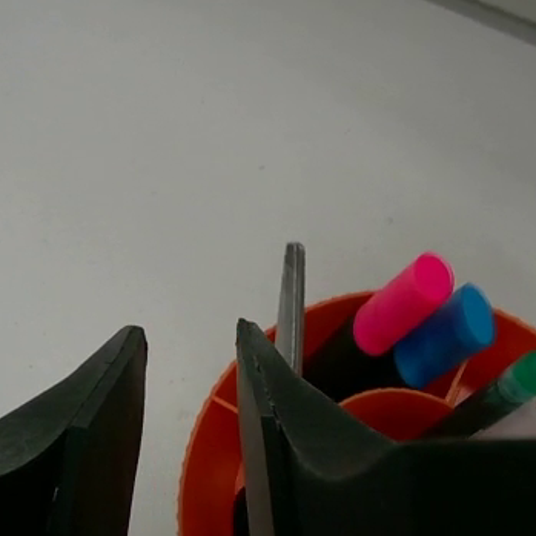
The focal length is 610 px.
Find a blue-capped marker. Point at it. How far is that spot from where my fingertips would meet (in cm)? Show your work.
Where the fingertips would meet: pixel (190, 337), depth ~ 14.9 cm
Blue-capped marker: pixel (450, 335), depth ~ 19.7 cm
Ahead = object depth - fingertip depth = 19.7 - 14.9 = 4.8 cm
Right of the fingertips ~ 8.3 cm
Down from the fingertips ~ 0.6 cm
Straight-line distance = sqrt(ahead**2 + right**2 + down**2) = sqrt(4.8**2 + 8.3**2 + 0.6**2) = 9.6 cm
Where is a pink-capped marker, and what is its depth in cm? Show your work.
Location: (404, 301)
Opposite edges: (356, 343), (448, 266)
Size in the image = sqrt((448 - 356)**2 + (343 - 266)**2) = 120 px
True size ~ 3.9 cm
Depth = focal length * true size / size in the image = 610 * 3.9 / 120 = 19.8 cm
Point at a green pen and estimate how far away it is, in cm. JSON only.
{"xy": [516, 381], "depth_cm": 14.1}
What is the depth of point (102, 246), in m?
0.383
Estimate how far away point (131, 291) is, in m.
0.363
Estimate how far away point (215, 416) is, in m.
0.222
